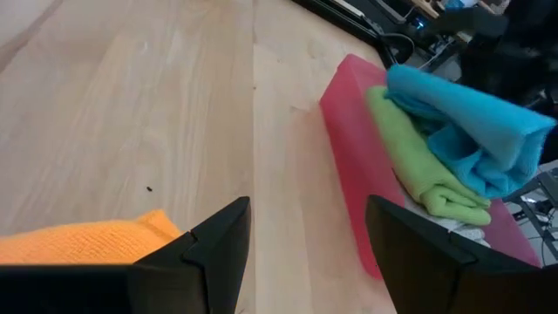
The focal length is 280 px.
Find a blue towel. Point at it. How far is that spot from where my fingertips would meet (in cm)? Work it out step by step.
Where the fingertips would meet: at (307, 207), depth ≈ 10.9 cm
Blue towel: at (485, 133), depth ≈ 21.1 cm
Ahead = object depth − fingertip depth = 21.1 − 10.9 = 10.2 cm
Right of the fingertips ≈ 14.4 cm
Down from the fingertips ≈ -3.7 cm
Distance = √(ahead² + right² + down²) = √(10.2² + 14.4² + (-3.7)²) = 18.0 cm
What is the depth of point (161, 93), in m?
0.25
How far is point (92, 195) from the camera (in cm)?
17.3
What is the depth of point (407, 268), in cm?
7.8
